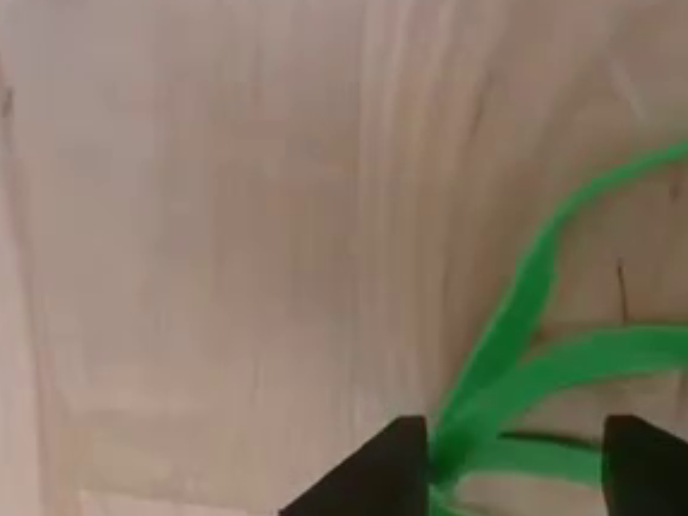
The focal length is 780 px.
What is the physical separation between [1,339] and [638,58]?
0.314 feet

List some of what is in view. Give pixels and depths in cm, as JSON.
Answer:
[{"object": "counter", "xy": [152, 178], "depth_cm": 10.5}]

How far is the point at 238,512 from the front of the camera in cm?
12.3

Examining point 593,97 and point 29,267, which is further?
point 29,267

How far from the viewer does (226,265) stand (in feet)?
0.351

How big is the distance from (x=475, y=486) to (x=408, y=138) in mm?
52

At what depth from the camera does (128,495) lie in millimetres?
126

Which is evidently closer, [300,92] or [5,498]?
[300,92]

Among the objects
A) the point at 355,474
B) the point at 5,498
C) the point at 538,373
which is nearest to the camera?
the point at 355,474

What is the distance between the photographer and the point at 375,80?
0.308 ft

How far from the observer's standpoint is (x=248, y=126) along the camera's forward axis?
9.9 centimetres

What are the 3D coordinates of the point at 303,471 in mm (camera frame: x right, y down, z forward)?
(-6, 32, 117)

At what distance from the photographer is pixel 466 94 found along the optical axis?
3.62 inches

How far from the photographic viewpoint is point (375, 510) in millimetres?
73

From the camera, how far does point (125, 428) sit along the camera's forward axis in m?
0.121

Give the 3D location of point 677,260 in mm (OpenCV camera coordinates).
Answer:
(42, 0, 93)
